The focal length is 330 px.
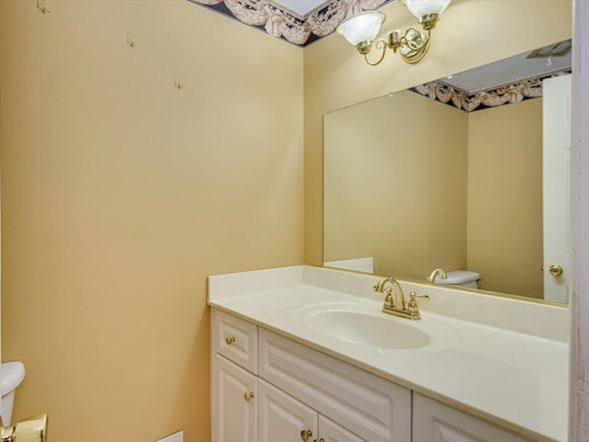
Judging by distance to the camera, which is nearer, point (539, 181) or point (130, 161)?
point (539, 181)

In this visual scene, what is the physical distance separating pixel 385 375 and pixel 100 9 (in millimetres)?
1586

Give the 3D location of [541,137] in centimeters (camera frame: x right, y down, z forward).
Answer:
(83, -28, 111)

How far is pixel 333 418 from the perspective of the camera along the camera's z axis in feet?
3.22

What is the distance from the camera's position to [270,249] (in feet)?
5.79

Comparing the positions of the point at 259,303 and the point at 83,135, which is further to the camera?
the point at 259,303

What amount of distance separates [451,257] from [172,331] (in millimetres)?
1223

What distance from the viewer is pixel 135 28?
1.31 m

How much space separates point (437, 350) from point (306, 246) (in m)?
1.02

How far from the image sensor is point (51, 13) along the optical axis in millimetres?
1133

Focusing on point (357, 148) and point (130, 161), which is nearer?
point (130, 161)

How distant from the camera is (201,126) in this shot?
1498 mm

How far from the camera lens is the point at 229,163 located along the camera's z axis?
1596 millimetres

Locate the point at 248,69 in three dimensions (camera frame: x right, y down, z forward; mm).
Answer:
(-232, -766, 1661)

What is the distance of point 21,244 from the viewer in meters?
1.09

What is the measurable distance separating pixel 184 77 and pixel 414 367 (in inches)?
55.8

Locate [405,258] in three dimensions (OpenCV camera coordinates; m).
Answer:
(0.50, 0.17, 1.48)

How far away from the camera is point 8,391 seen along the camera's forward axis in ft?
3.20

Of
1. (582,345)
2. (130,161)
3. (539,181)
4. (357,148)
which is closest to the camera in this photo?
(582,345)

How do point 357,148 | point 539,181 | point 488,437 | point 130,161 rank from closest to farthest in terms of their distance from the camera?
point 488,437
point 539,181
point 130,161
point 357,148

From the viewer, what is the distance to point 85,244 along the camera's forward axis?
121cm

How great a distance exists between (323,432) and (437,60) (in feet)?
4.65

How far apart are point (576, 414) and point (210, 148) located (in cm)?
146
